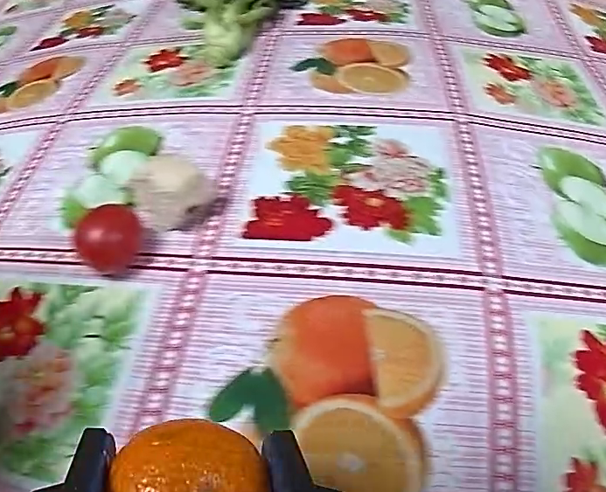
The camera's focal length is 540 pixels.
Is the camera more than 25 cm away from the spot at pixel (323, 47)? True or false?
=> True
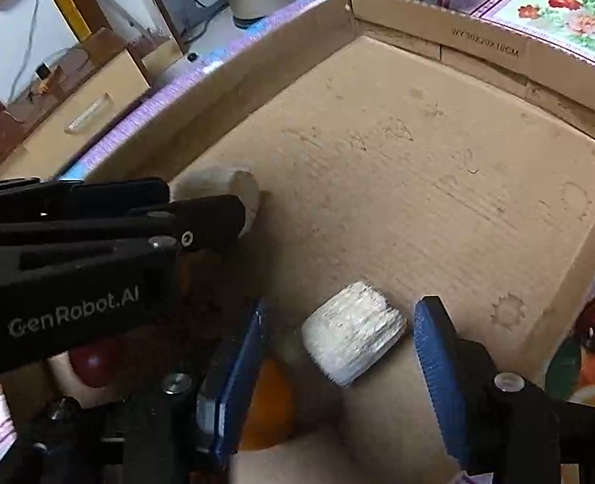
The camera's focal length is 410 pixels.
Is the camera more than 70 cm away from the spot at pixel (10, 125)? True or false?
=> True
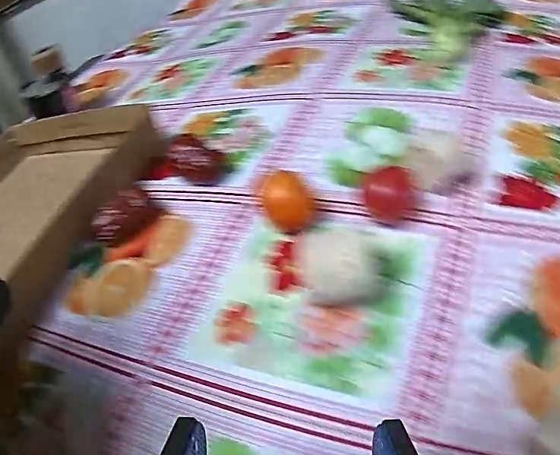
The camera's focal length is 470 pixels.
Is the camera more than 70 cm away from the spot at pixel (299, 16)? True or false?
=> False
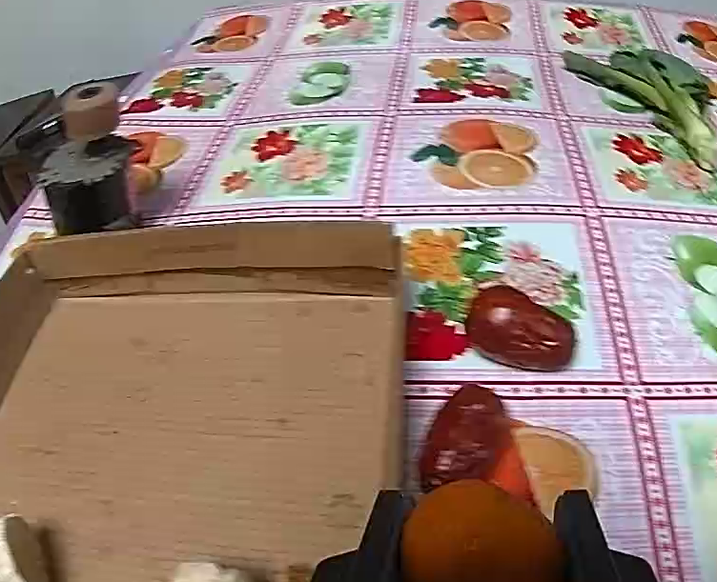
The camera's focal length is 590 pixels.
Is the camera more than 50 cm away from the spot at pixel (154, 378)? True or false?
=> False
